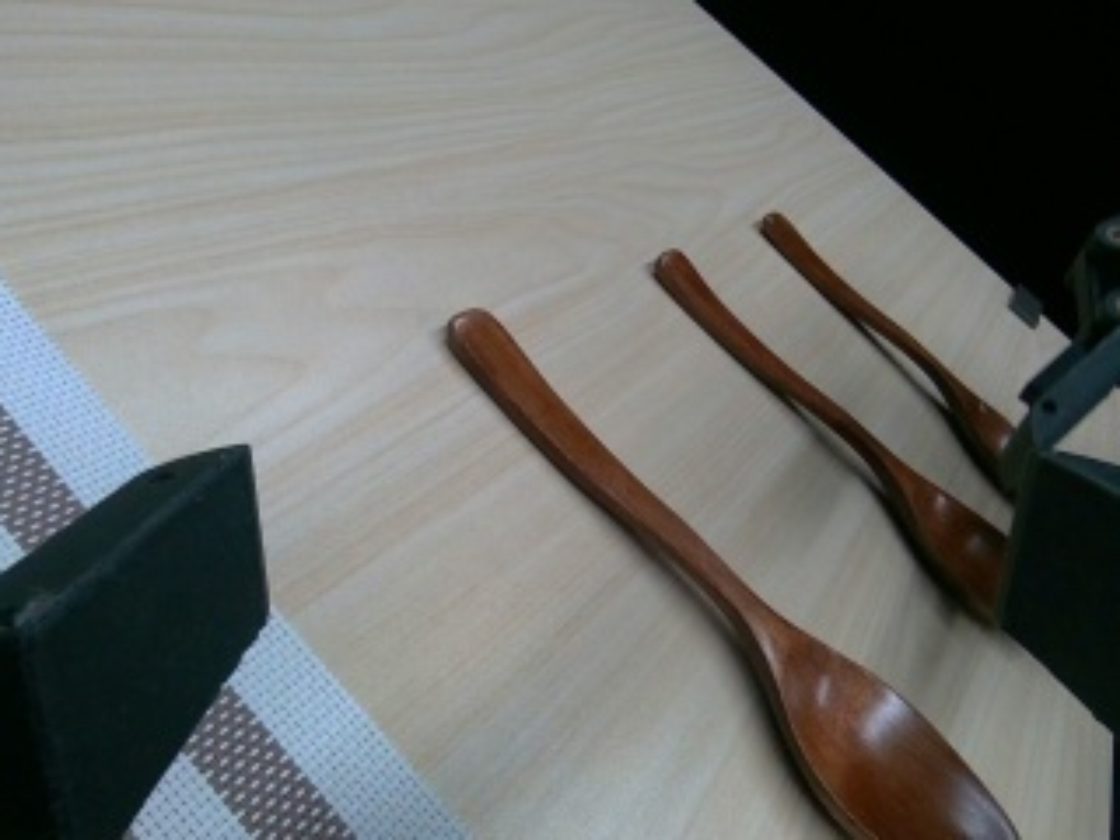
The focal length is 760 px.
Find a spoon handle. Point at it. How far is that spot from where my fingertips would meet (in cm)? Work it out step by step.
Where the fingertips would meet: pixel (628, 470), depth ~ 11.4 cm
Spoon handle: pixel (484, 344), depth ~ 20.1 cm
Ahead = object depth - fingertip depth = 20.1 - 11.4 = 8.7 cm
Right of the fingertips ~ -3.0 cm
Down from the fingertips ~ -2.7 cm
Total distance = sqrt(ahead**2 + right**2 + down**2) = sqrt(8.7**2 + (-3.0)**2 + (-2.7)**2) = 9.6 cm
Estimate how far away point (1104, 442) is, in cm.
39.3
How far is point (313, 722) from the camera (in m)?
0.131
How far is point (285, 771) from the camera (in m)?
0.124
